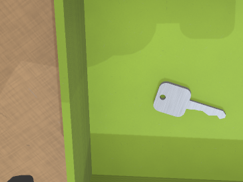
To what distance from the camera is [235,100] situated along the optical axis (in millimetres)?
317

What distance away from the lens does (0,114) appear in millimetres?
350

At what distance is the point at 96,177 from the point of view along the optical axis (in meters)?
0.355

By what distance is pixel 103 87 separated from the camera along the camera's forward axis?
0.327m

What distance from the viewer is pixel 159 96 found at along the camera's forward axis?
0.320 metres

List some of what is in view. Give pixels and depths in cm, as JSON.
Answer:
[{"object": "key", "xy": [180, 102], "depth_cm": 32.0}, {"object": "bin", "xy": [226, 63], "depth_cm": 30.7}]

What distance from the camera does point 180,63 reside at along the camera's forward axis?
0.311 meters

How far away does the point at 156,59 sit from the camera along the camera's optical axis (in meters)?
0.313

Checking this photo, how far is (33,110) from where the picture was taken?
0.345 meters

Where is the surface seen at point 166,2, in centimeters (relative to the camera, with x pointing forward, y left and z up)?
(29.5, -2.8, 5.5)

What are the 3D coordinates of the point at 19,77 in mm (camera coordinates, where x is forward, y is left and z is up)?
(336, 69, 9)
